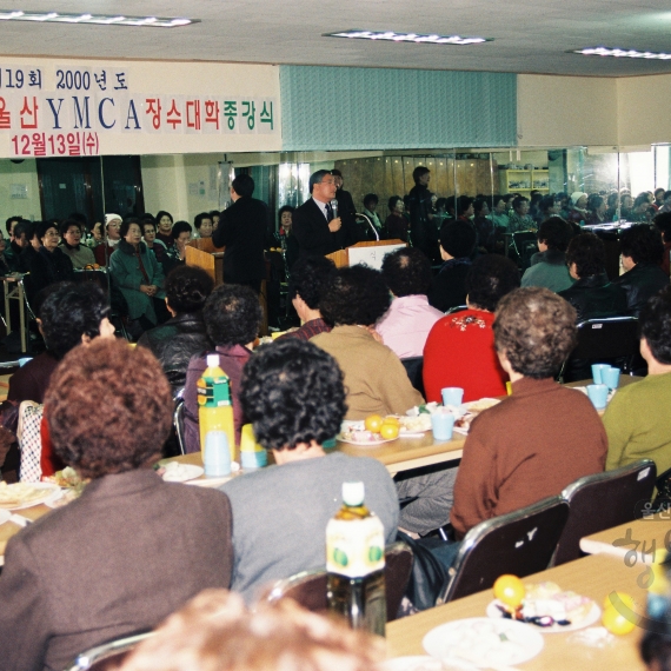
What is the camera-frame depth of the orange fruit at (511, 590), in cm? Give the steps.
Opposite edges: (510, 574), (510, 611)
True size across the line of sight ≈ 7.7 cm
Size in the image = 611 − 574 = 37 px
Focal length ≈ 1010 px
Depth = focal length × true size / size in the image = 1010 × 7.7 / 37 = 210.2 cm
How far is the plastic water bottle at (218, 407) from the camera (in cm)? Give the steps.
Opposite edges: (210, 353), (233, 460)
True size across the line of sight ≈ 36.9 cm
Size in the image = √((233 − 210)² + (460 − 353)²) = 109 px
Depth = focal length × true size / size in the image = 1010 × 36.9 / 109 = 341.9 cm
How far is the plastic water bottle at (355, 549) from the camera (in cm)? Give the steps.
Opposite edges: (353, 481), (358, 629)
True size across the line of sight ≈ 27.7 cm
Size in the image = √((358 − 353)² + (629 − 481)²) = 148 px
Depth = focal length × true size / size in the image = 1010 × 27.7 / 148 = 189.0 cm
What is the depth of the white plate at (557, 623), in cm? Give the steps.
Opposite edges: (487, 616), (601, 610)
True size across the line of sight ≈ 23.5 cm
Size in the image = √((601 − 487)² + (616 − 610)²) = 114 px
Depth = focal length × true size / size in the image = 1010 × 23.5 / 114 = 208.2 cm
